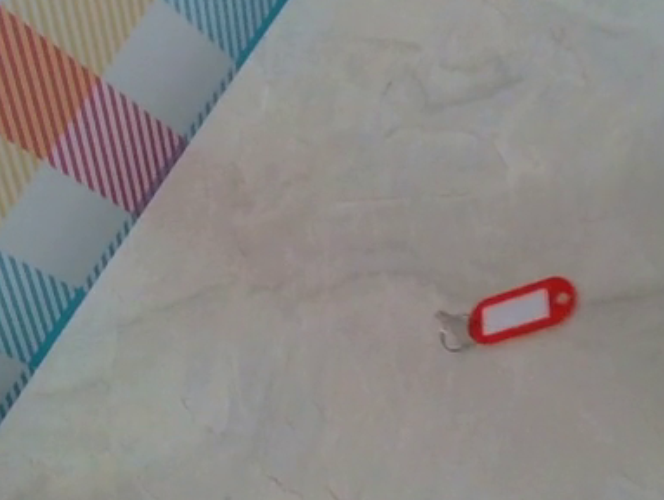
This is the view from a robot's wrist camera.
Compute the norm of the vector from the plaid wall @ <9, 124> to the red-tagged key @ <519, 311>. -> 19.3 in
Assess if the plaid wall @ <9, 124> is at a larger distance from the camera than the red-tagged key @ <519, 311>. (yes/no) -> yes
Depth-wise, the spot at pixel <418, 37> or the spot at pixel <567, 184>: which comes first? -> the spot at pixel <567, 184>
In the actual world, the spot at pixel <567, 184> is how far from the spot at pixel <139, 426>? -> 12.1 in
I need the actual distance from the spot at pixel <619, 82> to the spot at pixel <418, 37>, not the on-screen one. -> 6.6 in
Tell me: the spot at pixel <123, 122> or the spot at pixel <533, 360>, which is nearer the camera? -> the spot at pixel <533, 360>
In this picture, how far from the camera is the spot at pixel <619, 82>? -> 11.9 in
Need depth of the spot at pixel <139, 426> from the camera. -> 17.5 in
